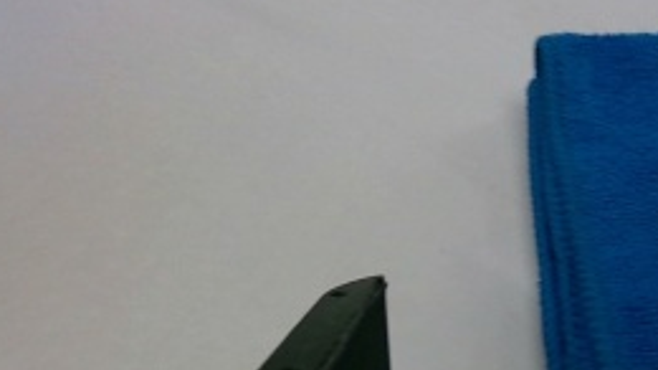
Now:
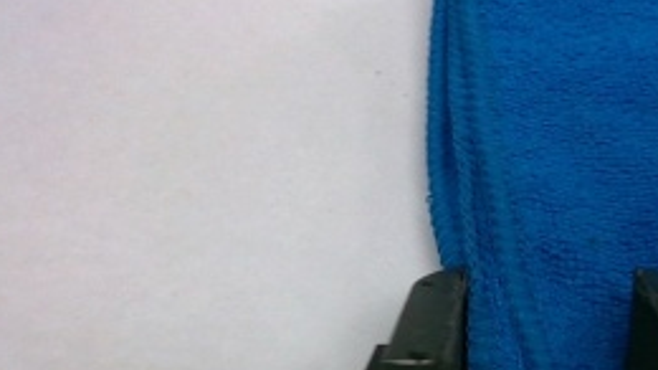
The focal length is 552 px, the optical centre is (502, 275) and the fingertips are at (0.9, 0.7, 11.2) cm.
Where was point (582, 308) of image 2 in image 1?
out of view
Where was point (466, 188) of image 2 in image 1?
[565, 281]
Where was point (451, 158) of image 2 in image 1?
[553, 254]
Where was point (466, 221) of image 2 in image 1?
[565, 308]
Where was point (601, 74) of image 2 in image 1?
out of view
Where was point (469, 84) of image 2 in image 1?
[560, 193]
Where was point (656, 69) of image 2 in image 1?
out of view
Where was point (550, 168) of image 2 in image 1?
[632, 248]
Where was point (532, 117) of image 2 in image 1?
[614, 209]
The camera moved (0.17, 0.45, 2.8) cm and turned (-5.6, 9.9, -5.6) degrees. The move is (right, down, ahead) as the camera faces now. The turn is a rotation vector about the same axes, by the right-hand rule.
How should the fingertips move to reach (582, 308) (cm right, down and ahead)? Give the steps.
Match in image 1: out of view, so can't triangulate
Depth by eye ≈ 9.9 cm
Right of the camera = (x − centre x) × depth / focal length = (582 − 502) × 9.9 / 552 = 1.4 cm
Down from the camera = (y − centre y) × depth / focal length = (308 − 275) × 9.9 / 552 = 0.6 cm
From the fingertips = (right, down, depth) − fingertips = (1.4, 0.6, 9.9) − (0.9, 0.7, 11.2) = (0.5, -0.1, -1.3) cm
Would the fingertips close on that exact spot? yes
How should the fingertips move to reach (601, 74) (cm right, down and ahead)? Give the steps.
Match in image 1: out of view, so can't triangulate
Depth by eye ≈ 13.0 cm
Right of the camera = (x − centre x) × depth / focal length = (601 − 502) × 13.0 / 552 = 2.3 cm
Down from the camera = (y − centre y) × depth / focal length = (74 − 275) × 13.0 / 552 = -4.7 cm
From the fingertips = (right, down, depth) − fingertips = (2.3, -4.7, 13.0) − (0.9, 0.7, 11.2) = (1.4, -5.4, 1.8) cm
Would the fingertips close on that exact spot? no
